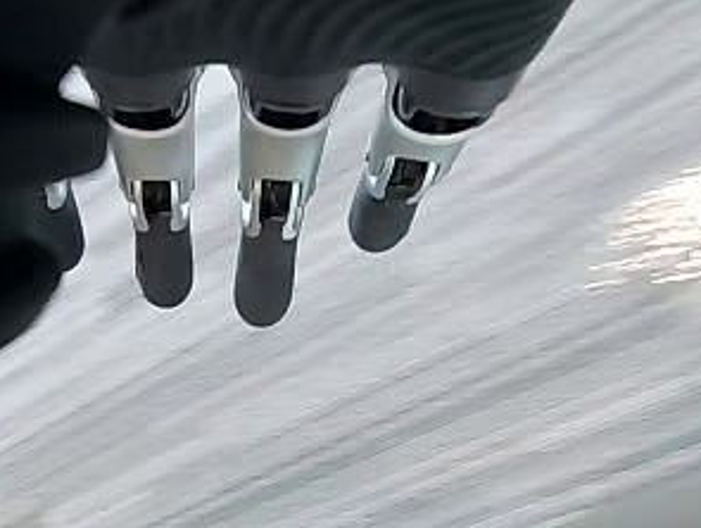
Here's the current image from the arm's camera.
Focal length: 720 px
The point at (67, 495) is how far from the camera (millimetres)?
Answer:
It's 695 millimetres away.
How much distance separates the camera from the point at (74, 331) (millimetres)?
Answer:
It's roughly 743 millimetres from the lens.
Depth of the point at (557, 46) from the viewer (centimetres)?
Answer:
It's 63.1 centimetres away.
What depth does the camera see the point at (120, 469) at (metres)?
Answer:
The depth is 0.681 metres.
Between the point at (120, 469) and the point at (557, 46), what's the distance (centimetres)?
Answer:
Roughly 54.2 centimetres in a straight line.
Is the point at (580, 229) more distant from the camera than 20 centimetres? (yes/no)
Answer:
yes
